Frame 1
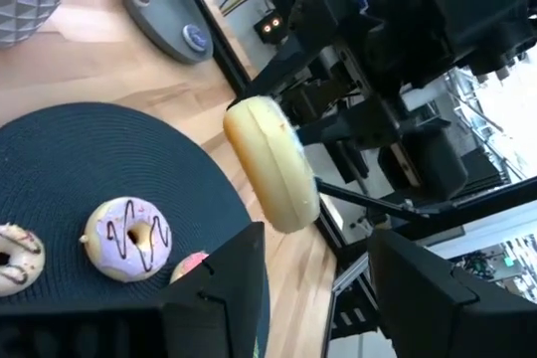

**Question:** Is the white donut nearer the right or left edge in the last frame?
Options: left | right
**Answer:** left

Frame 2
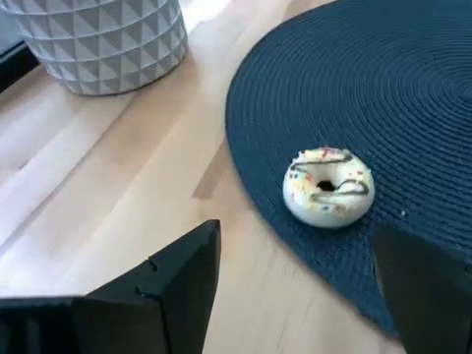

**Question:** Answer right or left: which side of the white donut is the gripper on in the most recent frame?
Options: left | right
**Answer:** left

